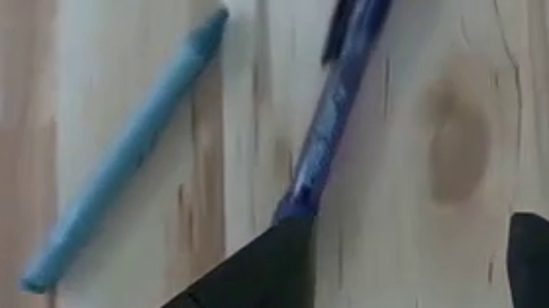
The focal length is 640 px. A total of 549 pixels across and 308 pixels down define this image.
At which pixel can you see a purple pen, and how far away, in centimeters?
[351, 42], 17.2 centimeters

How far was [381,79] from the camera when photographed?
179 millimetres

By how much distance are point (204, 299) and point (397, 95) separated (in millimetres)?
116

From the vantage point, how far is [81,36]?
183 mm

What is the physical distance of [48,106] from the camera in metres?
0.183

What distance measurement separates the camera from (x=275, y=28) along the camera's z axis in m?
0.181

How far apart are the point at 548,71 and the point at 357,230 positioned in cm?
7.2

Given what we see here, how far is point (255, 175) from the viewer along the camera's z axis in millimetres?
179

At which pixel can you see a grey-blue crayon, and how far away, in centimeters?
(122, 154), 17.8 centimeters

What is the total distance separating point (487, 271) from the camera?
17.4cm

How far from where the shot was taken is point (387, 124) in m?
0.178

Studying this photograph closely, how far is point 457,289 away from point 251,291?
11.4 cm

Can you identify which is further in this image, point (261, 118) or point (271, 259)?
point (261, 118)

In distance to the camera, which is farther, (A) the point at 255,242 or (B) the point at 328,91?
(B) the point at 328,91

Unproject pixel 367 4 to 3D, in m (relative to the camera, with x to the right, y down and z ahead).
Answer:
(0.026, -0.041, 0.171)

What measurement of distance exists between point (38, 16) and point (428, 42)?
109 millimetres

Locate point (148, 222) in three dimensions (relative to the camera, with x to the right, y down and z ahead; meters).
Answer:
(-0.033, 0.019, 0.180)

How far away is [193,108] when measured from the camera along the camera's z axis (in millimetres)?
181
